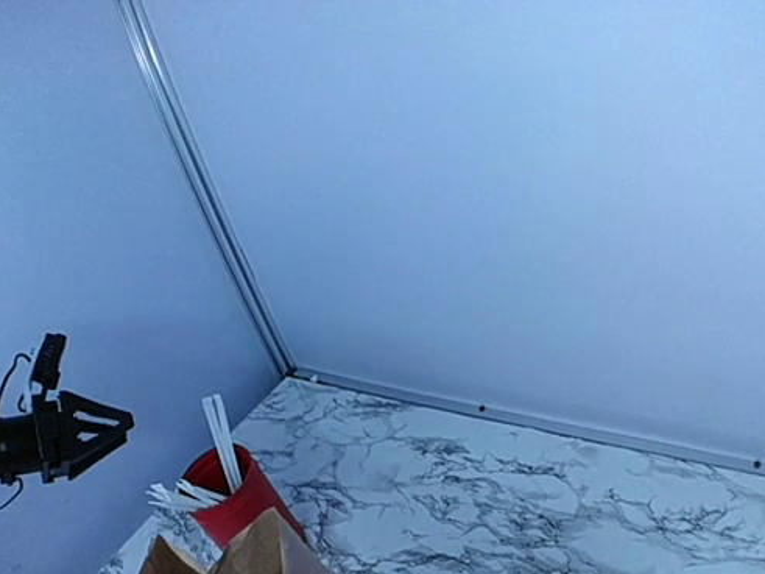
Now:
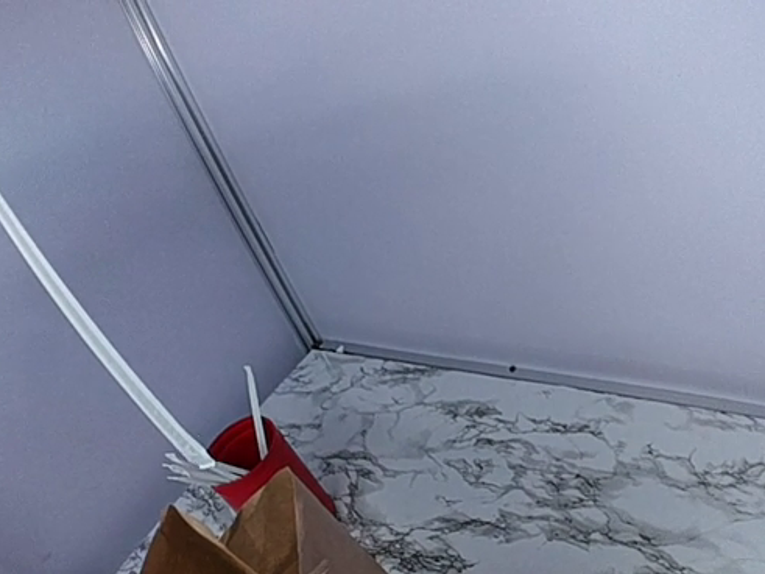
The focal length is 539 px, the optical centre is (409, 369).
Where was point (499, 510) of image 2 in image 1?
[464, 546]
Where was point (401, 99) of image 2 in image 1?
[391, 143]
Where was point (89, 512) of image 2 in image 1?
[61, 525]
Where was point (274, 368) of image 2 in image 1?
[248, 393]
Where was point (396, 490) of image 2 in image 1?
[365, 522]
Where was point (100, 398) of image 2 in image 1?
hidden
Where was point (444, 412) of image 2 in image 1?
[414, 448]
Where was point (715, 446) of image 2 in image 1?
[674, 493]
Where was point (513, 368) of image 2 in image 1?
[482, 408]
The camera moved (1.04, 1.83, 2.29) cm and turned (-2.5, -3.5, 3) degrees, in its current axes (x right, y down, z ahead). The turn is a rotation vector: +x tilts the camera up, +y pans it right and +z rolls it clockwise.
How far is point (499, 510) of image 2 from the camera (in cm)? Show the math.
In image 1: (464, 546)
Lens distortion: small
With the camera's turn undone = (464, 546) rotated by (2.5, 3.5, -3) degrees = (505, 518)
Parallax in y = 518 - 510 = 8 px, too small to triangulate
Depth by eye ~ 59.4 cm
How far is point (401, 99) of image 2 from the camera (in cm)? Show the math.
In image 1: (391, 143)
Lens distortion: too large to triangulate
Depth by eye ~ 57.8 cm
